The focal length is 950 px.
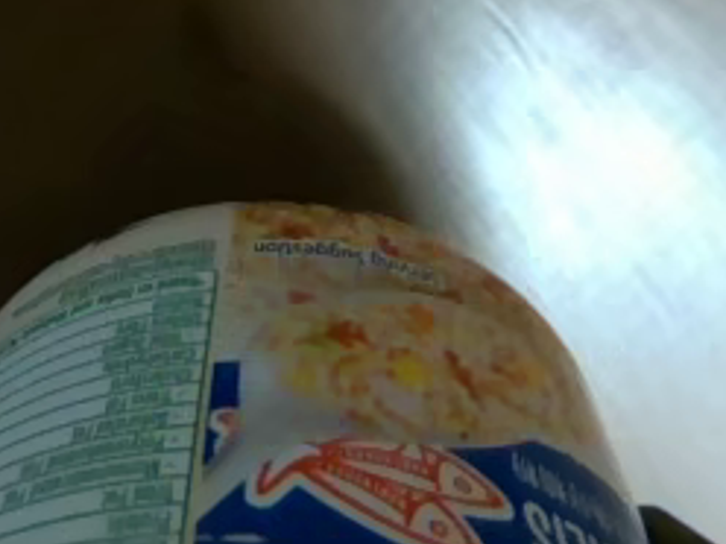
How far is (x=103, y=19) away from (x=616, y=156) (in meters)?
0.058

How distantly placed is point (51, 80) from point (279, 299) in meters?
0.038

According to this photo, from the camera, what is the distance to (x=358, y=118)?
0.324 ft

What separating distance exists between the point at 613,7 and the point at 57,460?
71mm

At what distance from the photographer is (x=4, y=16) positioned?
85mm

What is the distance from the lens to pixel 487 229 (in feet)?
0.362

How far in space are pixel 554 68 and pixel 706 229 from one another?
31 millimetres

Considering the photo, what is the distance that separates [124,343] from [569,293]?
2.63 inches

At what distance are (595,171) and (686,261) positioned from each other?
19 millimetres

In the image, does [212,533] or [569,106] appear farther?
[569,106]

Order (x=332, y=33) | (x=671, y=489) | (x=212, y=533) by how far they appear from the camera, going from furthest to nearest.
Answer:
(x=671, y=489) → (x=332, y=33) → (x=212, y=533)

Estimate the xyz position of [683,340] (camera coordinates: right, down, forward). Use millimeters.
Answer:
(40, 9, 127)

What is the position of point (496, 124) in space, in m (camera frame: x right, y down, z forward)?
(0.014, -0.016, 0.103)

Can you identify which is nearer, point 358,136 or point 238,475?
point 238,475

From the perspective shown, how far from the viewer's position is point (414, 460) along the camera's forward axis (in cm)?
6.0

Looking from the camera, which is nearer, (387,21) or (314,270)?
(314,270)

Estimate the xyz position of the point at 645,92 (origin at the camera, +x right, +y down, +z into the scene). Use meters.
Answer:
(0.030, -0.019, 0.105)

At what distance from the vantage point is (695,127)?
10.9 centimetres

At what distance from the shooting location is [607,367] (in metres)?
0.126

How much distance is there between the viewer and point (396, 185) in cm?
10.4

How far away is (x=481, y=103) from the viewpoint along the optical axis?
0.332 ft

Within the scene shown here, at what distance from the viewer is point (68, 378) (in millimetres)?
65

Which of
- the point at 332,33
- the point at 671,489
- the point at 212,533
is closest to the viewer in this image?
the point at 212,533
